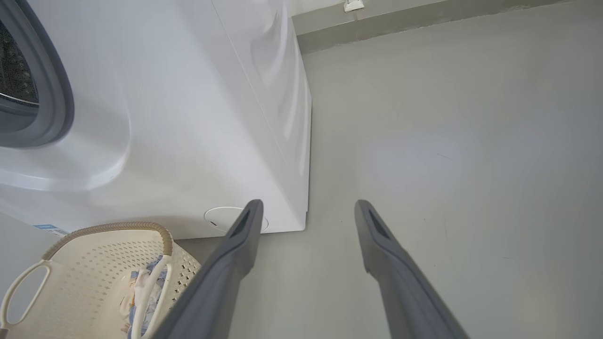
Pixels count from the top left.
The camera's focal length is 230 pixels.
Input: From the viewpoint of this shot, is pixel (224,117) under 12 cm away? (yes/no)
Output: no
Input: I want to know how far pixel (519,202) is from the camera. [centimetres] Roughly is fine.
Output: 35 cm, roughly.
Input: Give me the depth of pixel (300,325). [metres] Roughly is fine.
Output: That's 0.34 m.
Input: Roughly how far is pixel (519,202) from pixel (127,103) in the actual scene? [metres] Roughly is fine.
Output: Looks like 0.53 m.
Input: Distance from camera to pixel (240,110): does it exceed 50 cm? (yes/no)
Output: no
